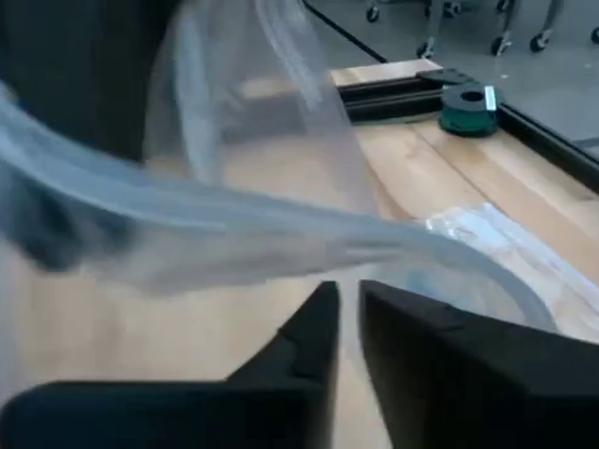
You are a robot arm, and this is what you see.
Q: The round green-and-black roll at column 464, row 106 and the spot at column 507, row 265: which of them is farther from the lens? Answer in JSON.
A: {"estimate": "round green-and-black roll at column 464, row 106"}
